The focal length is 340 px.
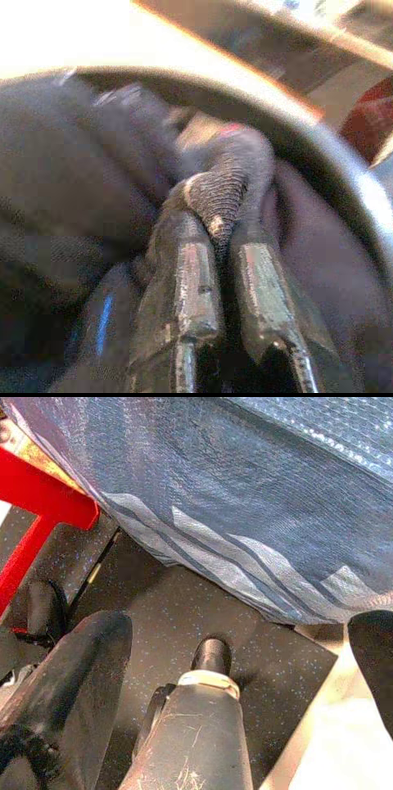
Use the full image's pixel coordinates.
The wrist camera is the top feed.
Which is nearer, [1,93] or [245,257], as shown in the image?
[245,257]

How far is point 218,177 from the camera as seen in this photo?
0.088m

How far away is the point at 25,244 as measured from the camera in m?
0.093

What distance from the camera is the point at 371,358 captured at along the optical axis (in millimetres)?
93

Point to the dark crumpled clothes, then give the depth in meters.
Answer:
(44, 181), 0.092 meters

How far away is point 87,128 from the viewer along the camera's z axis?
0.098 m

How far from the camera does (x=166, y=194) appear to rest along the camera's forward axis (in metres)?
0.104

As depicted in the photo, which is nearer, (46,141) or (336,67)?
(46,141)

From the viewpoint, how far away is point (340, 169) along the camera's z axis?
0.132m

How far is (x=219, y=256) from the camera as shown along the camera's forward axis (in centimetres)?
7.4

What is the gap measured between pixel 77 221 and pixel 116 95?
4.6cm

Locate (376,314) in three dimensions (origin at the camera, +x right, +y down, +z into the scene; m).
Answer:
(0.050, 0.033, 0.094)

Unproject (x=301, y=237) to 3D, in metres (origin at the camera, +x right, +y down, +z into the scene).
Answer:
(0.032, 0.013, 0.105)

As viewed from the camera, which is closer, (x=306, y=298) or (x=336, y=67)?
(x=306, y=298)

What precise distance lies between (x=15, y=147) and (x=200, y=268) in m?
0.064

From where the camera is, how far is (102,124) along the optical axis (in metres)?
0.100

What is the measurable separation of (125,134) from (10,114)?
3.3 centimetres
